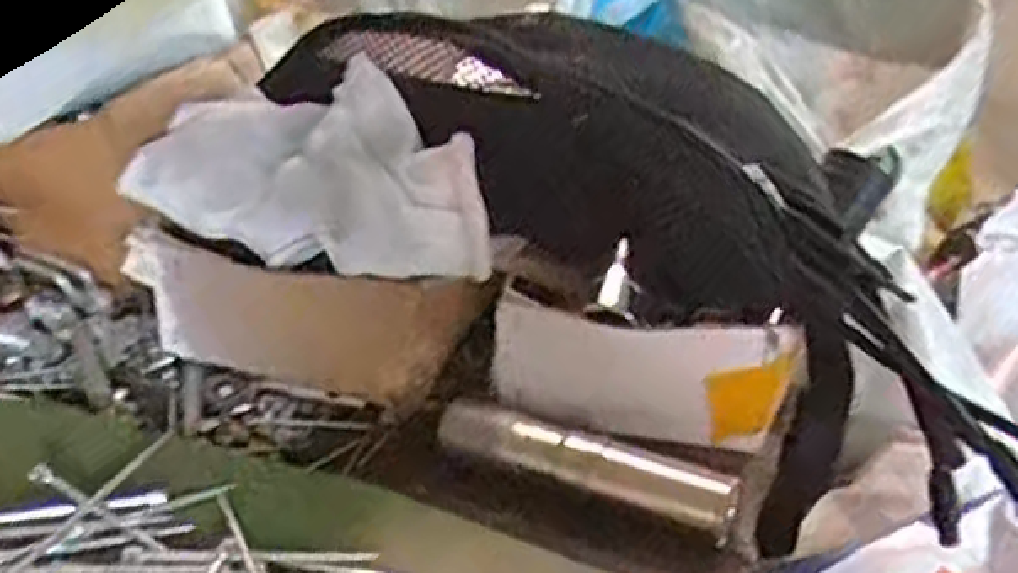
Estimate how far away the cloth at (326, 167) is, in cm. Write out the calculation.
Edges: (117, 186), (482, 195)
Real size ≈ 15.8 cm
Size in pixels = sqrt((482 - 117)^2 + (195 - 186)^2) = 365 px
Focal length ≈ 1090 px
Distance = focal length * real size / size in pixels = 1090 * 15.8 / 365 = 47.2 cm
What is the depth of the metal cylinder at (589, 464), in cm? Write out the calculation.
Edges: (441, 416), (735, 513)
Real size ≈ 12.6 cm
Size in pixels = sqrt((735 - 441)^2 + (513 - 416)^2) = 310 px
Distance = focal length * real size / size in pixels = 1090 * 12.6 / 310 = 44.3 cm
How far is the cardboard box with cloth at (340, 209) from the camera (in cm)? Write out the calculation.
Edges: (120, 267), (491, 267)
Real size ≈ 16.8 cm
Size in pixels = 491 - 120 = 371 px
Distance = focal length * real size / size in pixels = 1090 * 16.8 / 371 = 49.4 cm
